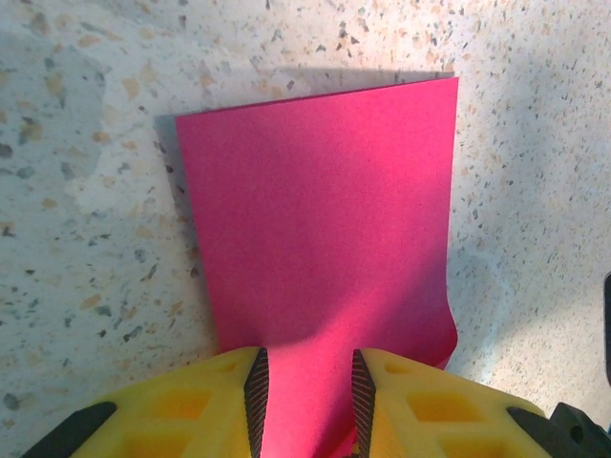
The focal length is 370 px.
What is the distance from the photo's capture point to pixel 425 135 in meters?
0.116

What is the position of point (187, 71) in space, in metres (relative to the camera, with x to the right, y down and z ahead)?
(-0.023, -0.031, 0.072)

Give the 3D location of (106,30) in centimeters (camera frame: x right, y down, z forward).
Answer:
(-3.4, -3.4, 6.2)

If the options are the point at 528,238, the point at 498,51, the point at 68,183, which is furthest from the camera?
the point at 528,238

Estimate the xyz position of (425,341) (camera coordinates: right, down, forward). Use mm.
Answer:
(47, 44, 146)

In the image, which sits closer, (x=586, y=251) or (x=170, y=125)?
(x=170, y=125)

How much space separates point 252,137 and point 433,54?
6.9 cm

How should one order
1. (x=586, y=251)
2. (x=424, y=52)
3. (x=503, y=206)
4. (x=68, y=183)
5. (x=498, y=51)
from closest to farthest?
(x=68, y=183) → (x=424, y=52) → (x=498, y=51) → (x=503, y=206) → (x=586, y=251)

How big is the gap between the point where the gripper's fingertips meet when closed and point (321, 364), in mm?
20

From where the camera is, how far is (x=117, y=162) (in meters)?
0.068

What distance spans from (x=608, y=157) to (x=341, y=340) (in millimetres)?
230

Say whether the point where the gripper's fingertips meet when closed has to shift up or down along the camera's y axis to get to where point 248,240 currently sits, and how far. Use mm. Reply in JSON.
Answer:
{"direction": "up", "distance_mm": 31}

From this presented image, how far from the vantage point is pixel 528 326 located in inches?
8.63

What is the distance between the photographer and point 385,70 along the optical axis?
0.102 metres

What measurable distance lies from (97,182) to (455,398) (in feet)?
0.250

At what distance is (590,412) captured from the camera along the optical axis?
0.393m

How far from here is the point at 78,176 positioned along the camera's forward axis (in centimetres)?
6.5

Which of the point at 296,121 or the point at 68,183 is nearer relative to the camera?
the point at 68,183

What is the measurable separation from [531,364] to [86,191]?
10.68 inches

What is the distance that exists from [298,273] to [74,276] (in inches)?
1.98

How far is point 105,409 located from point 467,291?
0.474 ft

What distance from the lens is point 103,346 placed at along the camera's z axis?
0.075 meters

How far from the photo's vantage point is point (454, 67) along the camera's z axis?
12.0cm

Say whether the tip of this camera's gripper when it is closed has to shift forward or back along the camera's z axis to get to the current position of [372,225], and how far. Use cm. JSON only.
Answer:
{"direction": "forward", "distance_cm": 1.8}

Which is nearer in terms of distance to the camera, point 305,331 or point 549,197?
point 305,331

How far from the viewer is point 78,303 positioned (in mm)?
70

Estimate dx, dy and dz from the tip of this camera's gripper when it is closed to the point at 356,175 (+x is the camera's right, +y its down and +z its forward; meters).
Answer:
(0.013, -0.049, 0.009)
